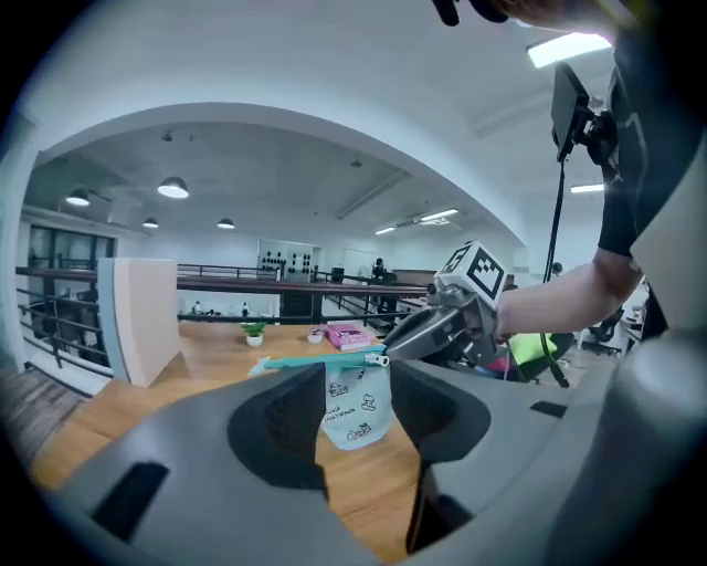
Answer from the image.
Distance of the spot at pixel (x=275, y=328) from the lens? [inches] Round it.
31in
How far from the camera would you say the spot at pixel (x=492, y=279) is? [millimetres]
173mm
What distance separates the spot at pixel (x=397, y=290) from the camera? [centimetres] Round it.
132cm
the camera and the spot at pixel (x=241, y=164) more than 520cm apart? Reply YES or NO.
NO
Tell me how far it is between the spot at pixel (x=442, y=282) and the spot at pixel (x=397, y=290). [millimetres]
1116mm
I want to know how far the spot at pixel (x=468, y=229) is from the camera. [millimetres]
4355mm
